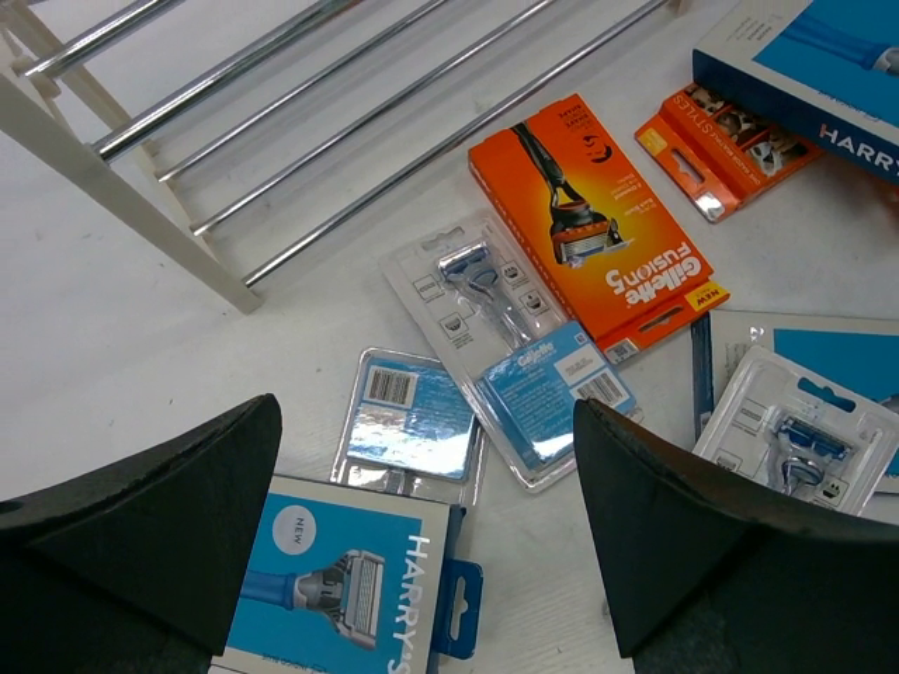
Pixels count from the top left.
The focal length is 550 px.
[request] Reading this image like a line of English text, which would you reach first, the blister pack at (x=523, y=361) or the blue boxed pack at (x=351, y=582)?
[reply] The blue boxed pack
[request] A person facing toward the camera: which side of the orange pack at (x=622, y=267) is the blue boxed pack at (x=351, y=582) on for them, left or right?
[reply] Right
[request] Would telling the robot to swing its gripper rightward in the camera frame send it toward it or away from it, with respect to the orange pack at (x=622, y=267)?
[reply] Toward it
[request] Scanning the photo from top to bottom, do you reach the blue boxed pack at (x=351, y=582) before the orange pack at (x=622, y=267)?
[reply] No
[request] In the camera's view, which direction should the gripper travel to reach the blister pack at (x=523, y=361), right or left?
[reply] Right
